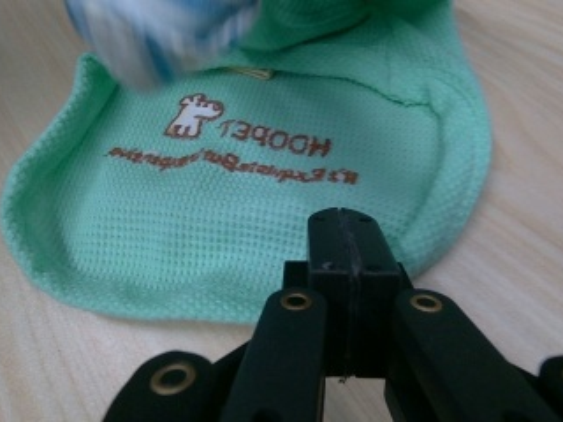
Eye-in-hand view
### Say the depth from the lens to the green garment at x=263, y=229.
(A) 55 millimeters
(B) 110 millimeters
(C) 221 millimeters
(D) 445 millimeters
B

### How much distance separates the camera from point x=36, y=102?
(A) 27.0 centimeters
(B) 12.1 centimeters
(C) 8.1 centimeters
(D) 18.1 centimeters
D

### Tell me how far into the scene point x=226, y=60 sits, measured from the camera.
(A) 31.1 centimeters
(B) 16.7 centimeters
B

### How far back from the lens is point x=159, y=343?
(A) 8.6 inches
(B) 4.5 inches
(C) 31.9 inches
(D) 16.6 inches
B

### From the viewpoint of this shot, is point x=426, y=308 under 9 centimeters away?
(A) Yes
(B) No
A

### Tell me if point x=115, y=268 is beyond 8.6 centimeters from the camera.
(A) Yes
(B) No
A

